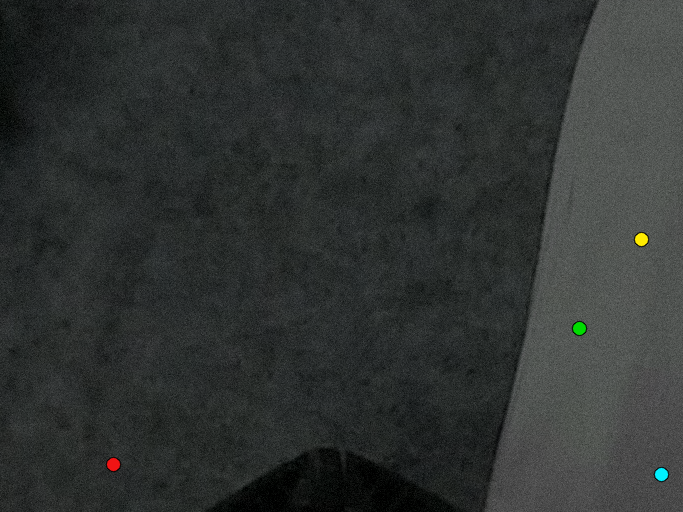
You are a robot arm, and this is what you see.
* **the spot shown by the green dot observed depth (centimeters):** 16.4
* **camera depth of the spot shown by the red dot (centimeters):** 16.4
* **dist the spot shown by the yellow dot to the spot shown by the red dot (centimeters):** 10.4
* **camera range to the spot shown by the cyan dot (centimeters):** 15.9
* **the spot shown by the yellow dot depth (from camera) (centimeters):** 16.5
